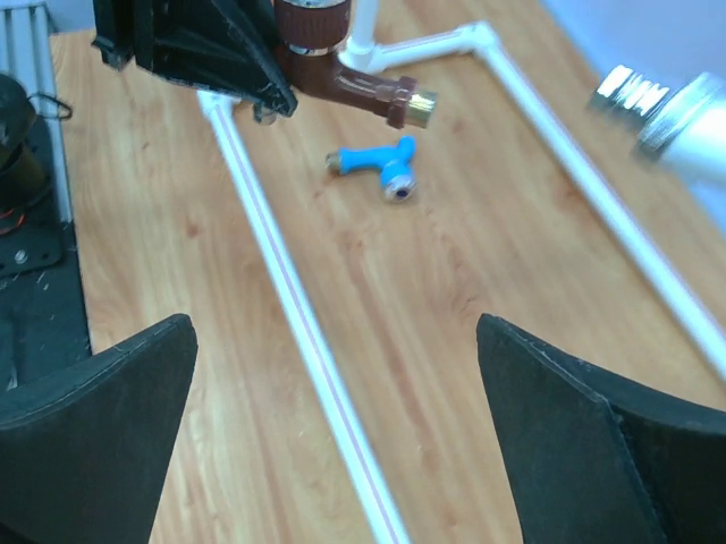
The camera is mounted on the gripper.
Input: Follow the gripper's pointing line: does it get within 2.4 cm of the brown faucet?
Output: Yes
